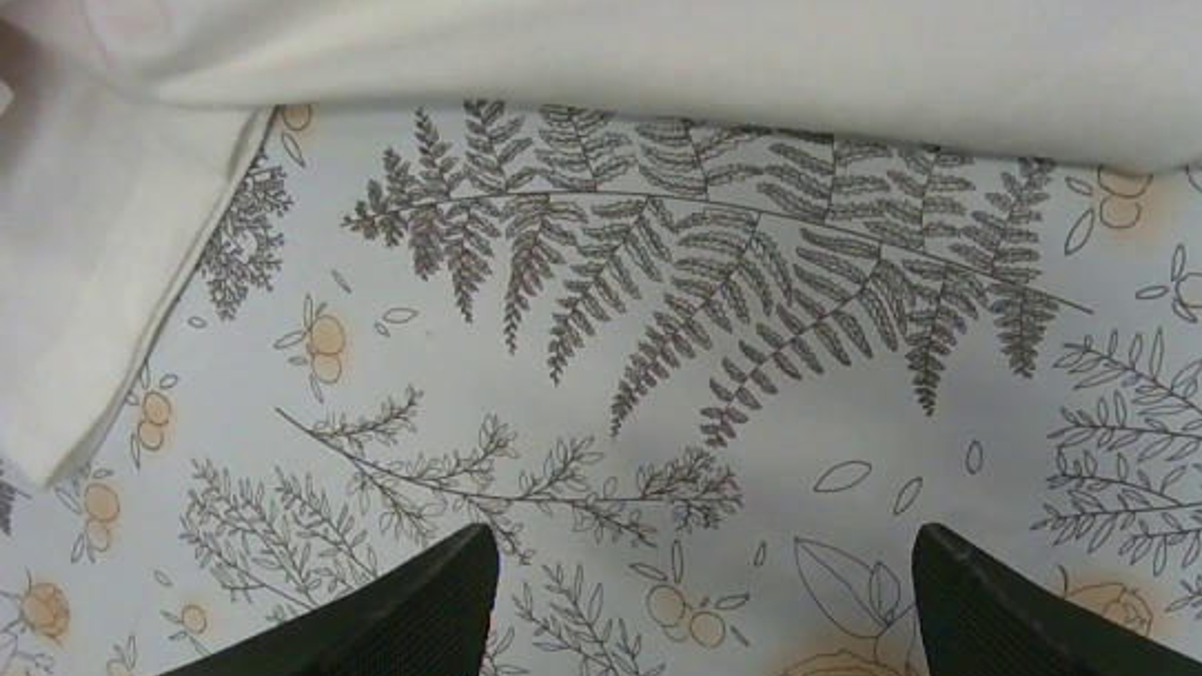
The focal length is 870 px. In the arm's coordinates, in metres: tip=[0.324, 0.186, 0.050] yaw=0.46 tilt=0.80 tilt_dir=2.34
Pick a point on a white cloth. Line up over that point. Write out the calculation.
White cloth: at (1141, 29)
Where the gripper would land: (757, 504)
Gap right in the picture ≈ 0.069 m
Gap up in the picture ≈ 0.089 m
Picture right, in the arm's axes = (cos(yaw), sin(yaw)) = (cos(0.46), sin(0.46)) = (0.896, 0.444)
Picture up, in the arm's axes = (-sin(yaw), cos(yaw)) = (-0.444, 0.896)
Move = gap right × picture right + gap up × picture up = 0.069 × (0.896, 0.444) + 0.089 × (-0.444, 0.896) = (0.022, 0.110) m
New position = tip + move = (0.324, 0.186) + (0.022, 0.110) = (0.346, 0.296) m
Distance to move = √(0.022² + 0.110²) = 0.112 m
Lined up before the move (within 0.02 m)? 0.112 ≥ 0.02, so no
